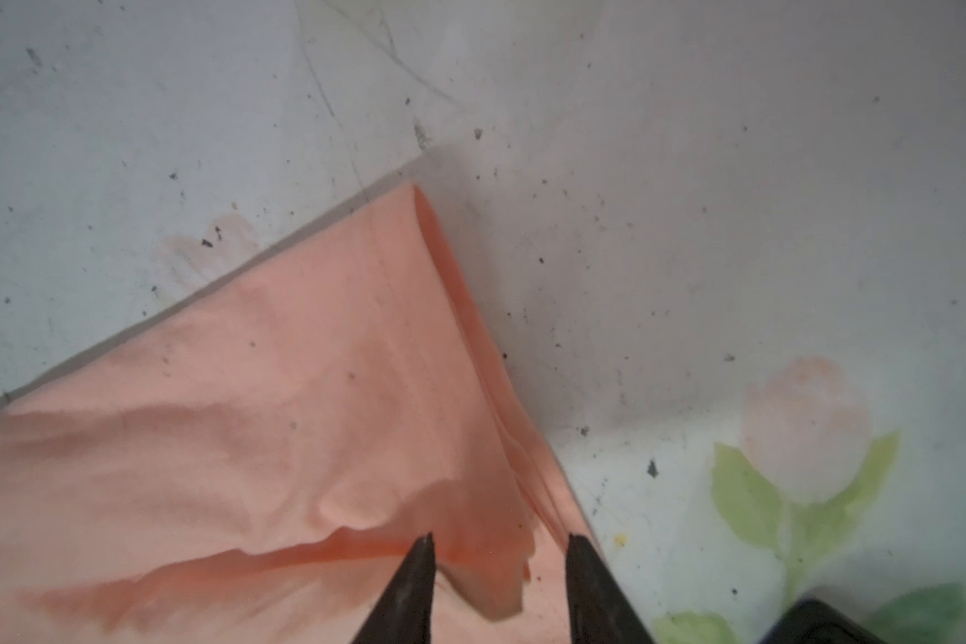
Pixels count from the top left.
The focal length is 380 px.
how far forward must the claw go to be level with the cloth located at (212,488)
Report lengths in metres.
0.030 m.

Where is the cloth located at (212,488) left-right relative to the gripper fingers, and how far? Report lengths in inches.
3.7 in to the left.

